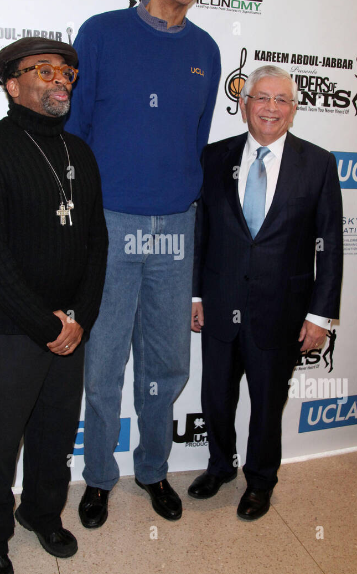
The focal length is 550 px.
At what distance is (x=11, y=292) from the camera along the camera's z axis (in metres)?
1.74

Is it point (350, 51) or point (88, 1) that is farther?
point (350, 51)

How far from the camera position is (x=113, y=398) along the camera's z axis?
2317 millimetres

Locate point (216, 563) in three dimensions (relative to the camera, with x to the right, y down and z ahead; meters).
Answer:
(0.15, 1.11, 2.24)

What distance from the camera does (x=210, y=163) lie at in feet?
7.82

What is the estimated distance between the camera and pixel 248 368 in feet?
8.06

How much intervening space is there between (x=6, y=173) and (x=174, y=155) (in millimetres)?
696

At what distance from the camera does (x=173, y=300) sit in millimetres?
2281

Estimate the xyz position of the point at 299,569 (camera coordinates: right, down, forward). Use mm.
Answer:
(482, 1132, 2261)

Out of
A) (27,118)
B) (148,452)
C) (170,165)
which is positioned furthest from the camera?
(148,452)

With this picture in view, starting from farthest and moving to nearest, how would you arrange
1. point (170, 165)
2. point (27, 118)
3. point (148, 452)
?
point (148, 452) → point (170, 165) → point (27, 118)

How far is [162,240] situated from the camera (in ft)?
7.22

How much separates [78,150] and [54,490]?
1290mm

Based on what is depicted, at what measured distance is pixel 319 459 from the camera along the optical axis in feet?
10.3

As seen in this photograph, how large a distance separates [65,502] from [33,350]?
71 cm

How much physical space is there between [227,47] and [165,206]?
0.89 m

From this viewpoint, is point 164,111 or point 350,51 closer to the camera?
point 164,111

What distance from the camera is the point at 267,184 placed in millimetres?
2278

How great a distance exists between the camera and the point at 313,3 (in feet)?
8.48

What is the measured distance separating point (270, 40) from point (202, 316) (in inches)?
52.2

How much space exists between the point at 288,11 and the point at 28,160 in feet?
5.04

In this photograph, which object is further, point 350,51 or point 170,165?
point 350,51

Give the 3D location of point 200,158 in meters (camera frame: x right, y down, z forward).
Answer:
(0.10, -0.57, 2.43)
